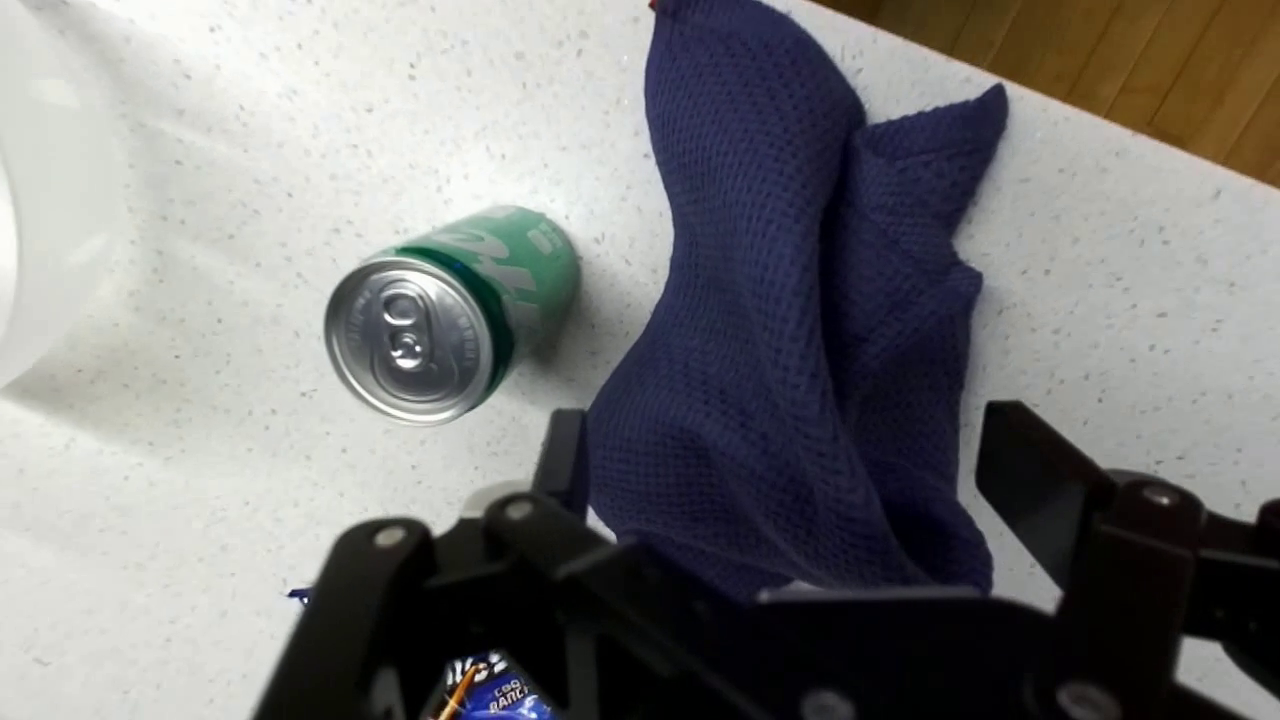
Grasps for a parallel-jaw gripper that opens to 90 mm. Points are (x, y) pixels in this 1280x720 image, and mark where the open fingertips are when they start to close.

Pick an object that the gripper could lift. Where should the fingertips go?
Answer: [[380, 219], [518, 405]]

